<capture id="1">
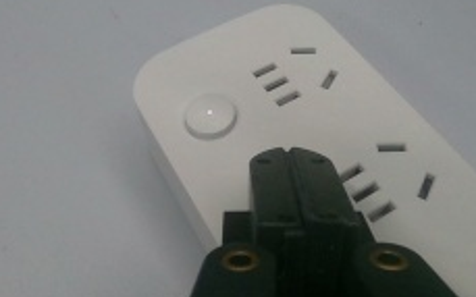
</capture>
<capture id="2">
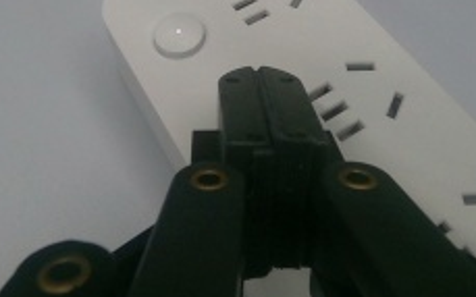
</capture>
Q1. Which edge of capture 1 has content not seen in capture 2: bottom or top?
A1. top

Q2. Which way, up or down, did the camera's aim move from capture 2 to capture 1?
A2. up

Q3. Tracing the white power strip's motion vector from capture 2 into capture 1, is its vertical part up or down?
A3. down

